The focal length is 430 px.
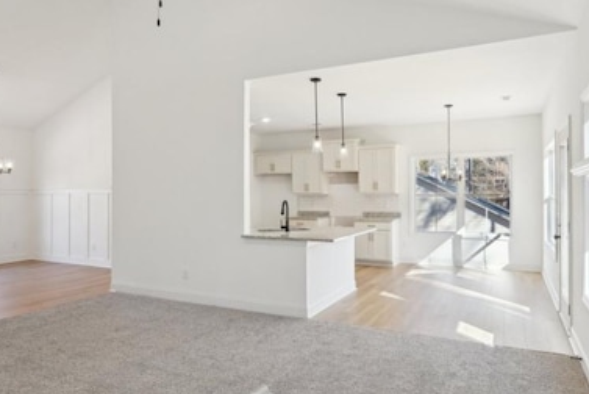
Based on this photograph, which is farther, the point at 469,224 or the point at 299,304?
the point at 469,224

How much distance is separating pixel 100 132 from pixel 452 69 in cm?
657

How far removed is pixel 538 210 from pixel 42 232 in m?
9.40

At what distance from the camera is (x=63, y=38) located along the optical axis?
253 inches

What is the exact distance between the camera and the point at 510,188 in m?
7.11

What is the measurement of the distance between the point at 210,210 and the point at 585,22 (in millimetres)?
3962

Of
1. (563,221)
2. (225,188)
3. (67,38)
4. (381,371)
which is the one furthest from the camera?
(67,38)

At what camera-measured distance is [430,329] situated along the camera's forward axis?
4118mm

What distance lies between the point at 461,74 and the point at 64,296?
5577 mm

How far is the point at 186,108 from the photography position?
17.1ft

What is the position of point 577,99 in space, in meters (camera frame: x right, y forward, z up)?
(2.25, 3.31, 0.78)

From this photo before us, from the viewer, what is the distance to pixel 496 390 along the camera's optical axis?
9.30 ft

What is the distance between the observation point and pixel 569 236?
369 cm

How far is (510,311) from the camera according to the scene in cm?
462

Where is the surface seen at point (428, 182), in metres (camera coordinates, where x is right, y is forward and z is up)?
(2.50, 7.89, 0.28)

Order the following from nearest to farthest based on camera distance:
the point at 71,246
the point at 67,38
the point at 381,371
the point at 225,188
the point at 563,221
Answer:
the point at 381,371 < the point at 563,221 < the point at 225,188 < the point at 67,38 < the point at 71,246

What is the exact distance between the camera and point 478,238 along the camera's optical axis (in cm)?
736

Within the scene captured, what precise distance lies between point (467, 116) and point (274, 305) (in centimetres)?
472

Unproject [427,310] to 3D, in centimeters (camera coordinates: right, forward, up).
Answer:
(147, 475, -124)

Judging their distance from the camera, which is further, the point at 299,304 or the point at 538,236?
the point at 538,236

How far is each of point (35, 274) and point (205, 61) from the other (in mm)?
4994

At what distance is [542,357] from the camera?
3341mm
